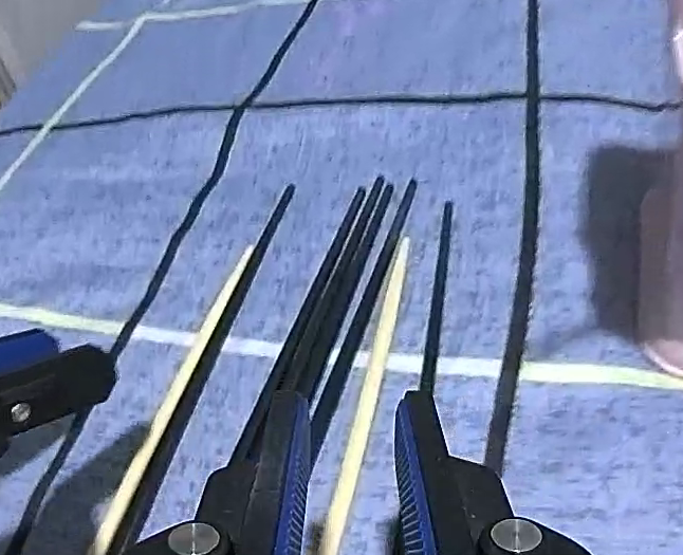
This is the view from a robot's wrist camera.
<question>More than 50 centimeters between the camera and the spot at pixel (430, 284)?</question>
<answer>No</answer>
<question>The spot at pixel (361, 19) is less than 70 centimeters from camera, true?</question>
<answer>Yes</answer>
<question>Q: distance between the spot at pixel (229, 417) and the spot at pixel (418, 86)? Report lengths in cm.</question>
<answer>20.7 centimeters</answer>
